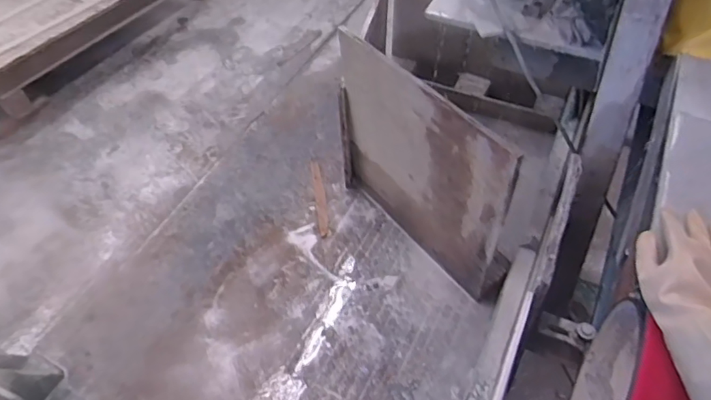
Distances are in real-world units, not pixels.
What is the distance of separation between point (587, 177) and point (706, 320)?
0.57m

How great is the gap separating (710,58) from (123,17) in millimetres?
1973

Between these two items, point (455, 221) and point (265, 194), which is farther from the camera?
point (265, 194)

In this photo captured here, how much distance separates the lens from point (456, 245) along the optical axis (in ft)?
4.36

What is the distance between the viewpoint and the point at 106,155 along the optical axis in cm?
174.9

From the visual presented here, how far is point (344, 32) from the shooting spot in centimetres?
115.9

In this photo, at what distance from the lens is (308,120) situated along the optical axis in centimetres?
185.8

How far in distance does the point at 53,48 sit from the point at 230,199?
35.00 inches

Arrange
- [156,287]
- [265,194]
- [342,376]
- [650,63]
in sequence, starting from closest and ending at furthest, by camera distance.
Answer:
[650,63] → [342,376] → [156,287] → [265,194]

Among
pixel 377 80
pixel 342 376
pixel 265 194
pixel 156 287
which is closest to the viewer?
pixel 377 80

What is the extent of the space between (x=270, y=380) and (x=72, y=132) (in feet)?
3.85

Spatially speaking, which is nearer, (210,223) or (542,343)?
(542,343)

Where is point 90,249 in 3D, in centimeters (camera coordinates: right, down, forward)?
(-79.0, 14.9, 152.2)

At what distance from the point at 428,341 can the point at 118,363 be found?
32.00 inches

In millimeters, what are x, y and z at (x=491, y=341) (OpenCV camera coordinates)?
(303, 315, 1139)

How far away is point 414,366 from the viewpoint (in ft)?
4.30

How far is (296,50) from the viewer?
6.779 feet

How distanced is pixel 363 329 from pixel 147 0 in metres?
1.62

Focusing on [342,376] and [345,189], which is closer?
[342,376]

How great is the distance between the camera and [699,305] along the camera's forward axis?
0.51 meters

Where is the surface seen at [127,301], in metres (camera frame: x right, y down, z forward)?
(-0.635, 0.283, 1.424)

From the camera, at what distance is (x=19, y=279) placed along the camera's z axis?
1.47m

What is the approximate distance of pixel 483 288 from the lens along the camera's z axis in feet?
4.38
